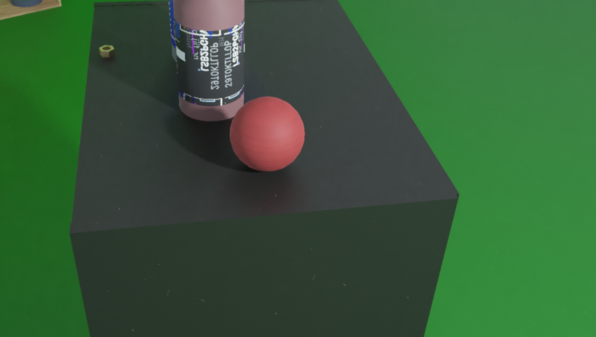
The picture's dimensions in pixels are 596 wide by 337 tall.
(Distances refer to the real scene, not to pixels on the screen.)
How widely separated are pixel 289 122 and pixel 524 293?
1111mm

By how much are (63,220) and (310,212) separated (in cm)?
120.2

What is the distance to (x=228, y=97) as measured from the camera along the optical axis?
56.2cm

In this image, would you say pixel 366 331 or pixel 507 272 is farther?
pixel 507 272

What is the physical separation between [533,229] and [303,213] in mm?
1265

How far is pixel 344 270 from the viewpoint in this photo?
0.52 m

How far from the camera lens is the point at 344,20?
75.6 centimetres

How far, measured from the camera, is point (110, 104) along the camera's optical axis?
0.58m

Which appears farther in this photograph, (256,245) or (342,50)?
(342,50)

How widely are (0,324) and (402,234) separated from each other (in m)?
1.05

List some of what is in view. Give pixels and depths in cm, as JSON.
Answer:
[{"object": "ball", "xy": [267, 133], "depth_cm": 47.8}]

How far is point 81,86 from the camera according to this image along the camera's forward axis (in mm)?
2040

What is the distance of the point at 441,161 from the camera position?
1.82 meters

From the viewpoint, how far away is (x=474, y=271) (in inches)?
58.24

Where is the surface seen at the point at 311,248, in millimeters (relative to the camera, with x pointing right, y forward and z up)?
(10, 501, -60)

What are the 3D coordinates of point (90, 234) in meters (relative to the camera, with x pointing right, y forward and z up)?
(-0.141, 0.451, -0.045)

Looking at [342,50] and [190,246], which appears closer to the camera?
[190,246]

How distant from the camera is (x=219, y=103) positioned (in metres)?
0.56
